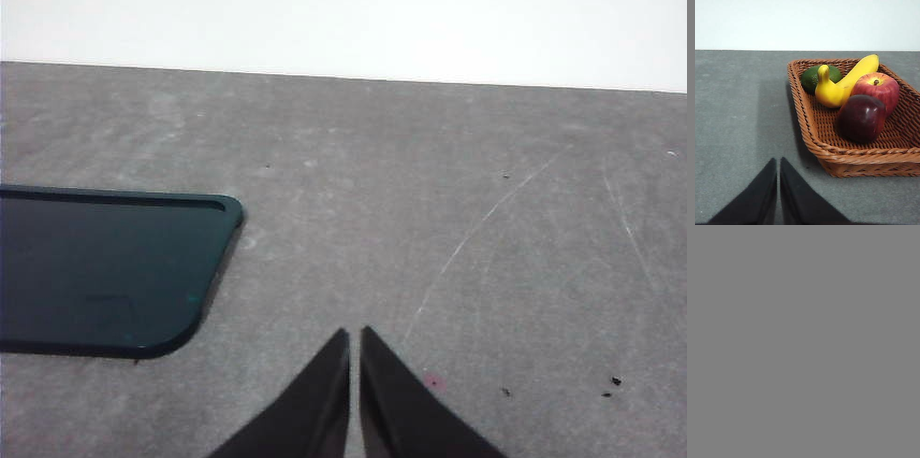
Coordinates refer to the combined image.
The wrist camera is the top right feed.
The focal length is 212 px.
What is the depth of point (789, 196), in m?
0.09
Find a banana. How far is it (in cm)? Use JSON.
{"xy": [843, 85], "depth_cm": 35.9}
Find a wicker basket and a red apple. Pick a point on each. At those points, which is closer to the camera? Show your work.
Wicker basket: pixel (813, 134), depth ≈ 23.3 cm
Red apple: pixel (876, 89), depth ≈ 31.4 cm
Depths: 23.3 < 31.4
Closer: wicker basket
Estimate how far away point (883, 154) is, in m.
0.21
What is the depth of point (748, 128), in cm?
34.5
